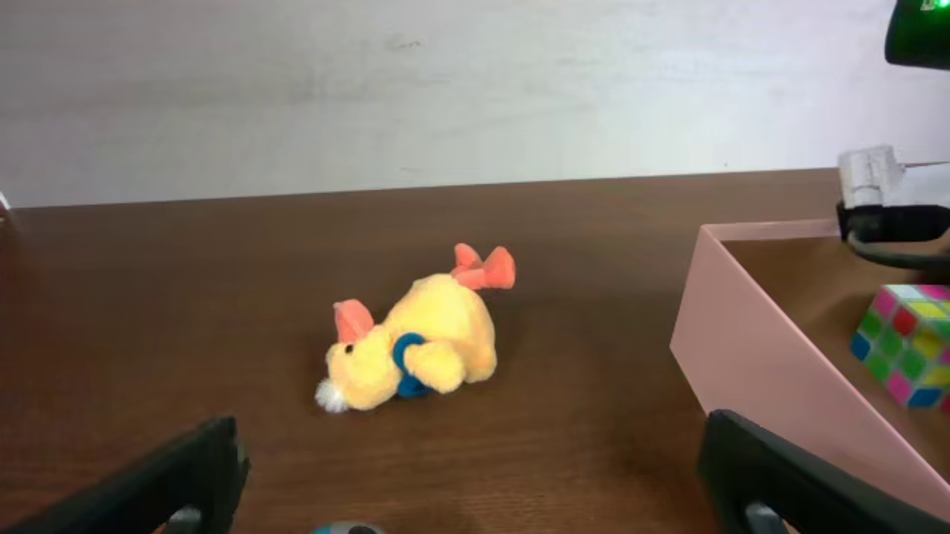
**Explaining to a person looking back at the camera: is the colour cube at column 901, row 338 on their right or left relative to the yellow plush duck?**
Left

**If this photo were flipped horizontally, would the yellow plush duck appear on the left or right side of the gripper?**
Right

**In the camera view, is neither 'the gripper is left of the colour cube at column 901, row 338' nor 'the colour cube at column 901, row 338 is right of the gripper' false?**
Yes

